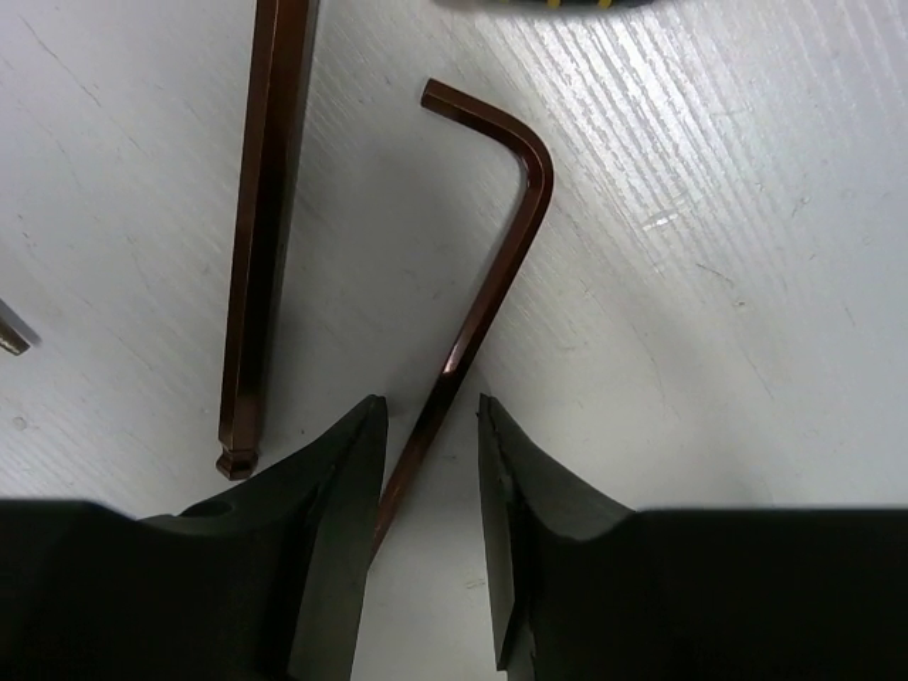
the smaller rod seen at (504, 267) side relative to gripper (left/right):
Right.
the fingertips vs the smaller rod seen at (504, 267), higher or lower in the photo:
Lower.
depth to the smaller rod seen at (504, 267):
130 millimeters.
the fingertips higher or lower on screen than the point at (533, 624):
Higher.
